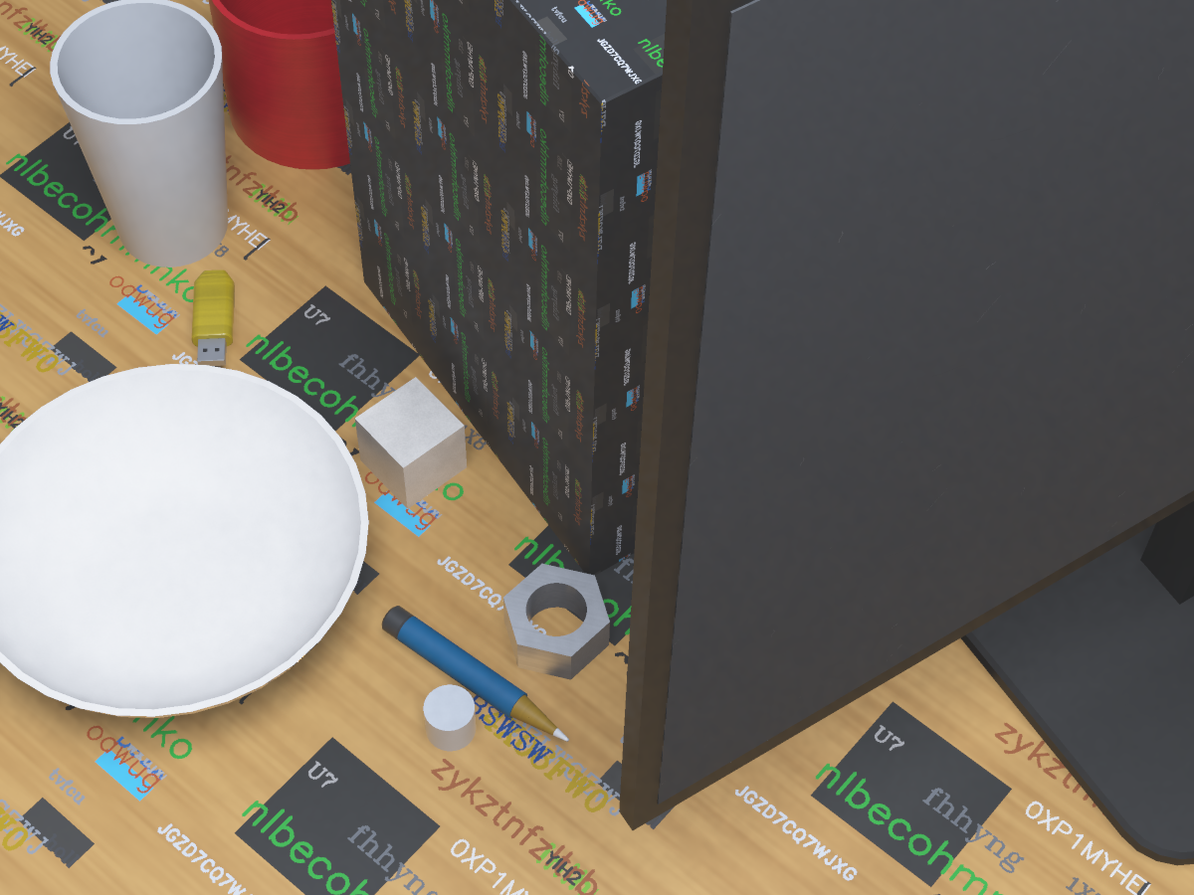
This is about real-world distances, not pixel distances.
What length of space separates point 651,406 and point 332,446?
417 mm

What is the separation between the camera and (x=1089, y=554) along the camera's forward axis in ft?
2.548

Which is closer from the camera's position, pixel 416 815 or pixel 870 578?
pixel 870 578

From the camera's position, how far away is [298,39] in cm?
98.1

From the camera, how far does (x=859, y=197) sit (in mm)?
498

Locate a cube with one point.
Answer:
[411,443]

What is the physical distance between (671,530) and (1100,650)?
1.279 ft

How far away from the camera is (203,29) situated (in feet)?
3.136

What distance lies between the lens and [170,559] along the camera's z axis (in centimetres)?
93.4

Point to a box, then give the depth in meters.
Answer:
(517, 228), 0.808 meters

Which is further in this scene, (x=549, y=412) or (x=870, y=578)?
(x=549, y=412)

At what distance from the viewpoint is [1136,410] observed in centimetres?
69.6

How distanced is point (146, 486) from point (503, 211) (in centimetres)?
23.4

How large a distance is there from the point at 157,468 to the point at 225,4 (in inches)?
9.03

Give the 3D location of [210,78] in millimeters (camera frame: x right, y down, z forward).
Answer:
(-161, -154, 939)

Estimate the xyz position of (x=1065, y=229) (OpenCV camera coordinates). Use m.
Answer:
(0.119, -0.055, 0.570)

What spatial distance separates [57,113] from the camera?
1071 millimetres

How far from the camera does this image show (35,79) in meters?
1.083

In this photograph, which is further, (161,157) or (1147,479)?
(161,157)
